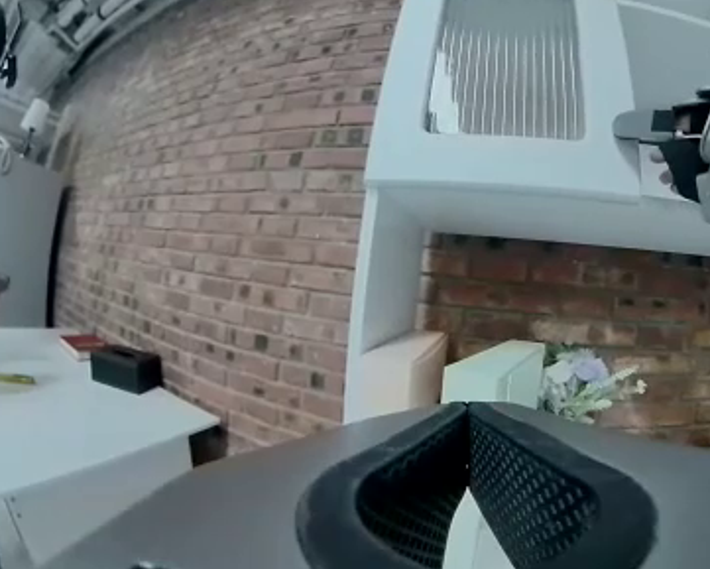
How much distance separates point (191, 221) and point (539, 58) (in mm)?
995

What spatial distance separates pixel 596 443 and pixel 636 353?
598 millimetres

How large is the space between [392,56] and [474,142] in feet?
0.554

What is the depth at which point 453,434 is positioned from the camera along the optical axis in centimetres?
9.6

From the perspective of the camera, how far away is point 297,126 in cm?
77.5

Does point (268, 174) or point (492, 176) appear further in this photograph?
point (268, 174)

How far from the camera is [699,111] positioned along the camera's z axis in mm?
103

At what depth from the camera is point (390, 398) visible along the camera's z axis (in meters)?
0.301

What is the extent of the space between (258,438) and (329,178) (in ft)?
2.281

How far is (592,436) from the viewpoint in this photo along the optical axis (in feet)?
0.222

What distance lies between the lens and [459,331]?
575 millimetres

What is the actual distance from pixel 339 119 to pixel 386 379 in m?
0.667

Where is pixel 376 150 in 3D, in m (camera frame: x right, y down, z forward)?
(0.018, -0.148, 0.317)

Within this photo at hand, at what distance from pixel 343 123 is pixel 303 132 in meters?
0.117

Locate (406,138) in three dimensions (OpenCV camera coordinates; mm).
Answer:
(48, -159, 302)

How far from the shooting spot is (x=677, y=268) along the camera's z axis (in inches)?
14.47

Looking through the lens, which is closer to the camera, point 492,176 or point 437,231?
point 492,176

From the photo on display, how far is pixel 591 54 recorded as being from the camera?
20.4 centimetres

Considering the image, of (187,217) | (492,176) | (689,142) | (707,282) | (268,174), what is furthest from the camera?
(187,217)

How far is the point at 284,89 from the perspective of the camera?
811 mm

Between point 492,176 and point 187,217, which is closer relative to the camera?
point 492,176

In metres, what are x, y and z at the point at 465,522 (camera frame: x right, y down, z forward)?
(0.092, 0.250, 0.253)

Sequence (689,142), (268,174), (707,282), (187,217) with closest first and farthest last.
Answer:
(689,142), (707,282), (268,174), (187,217)
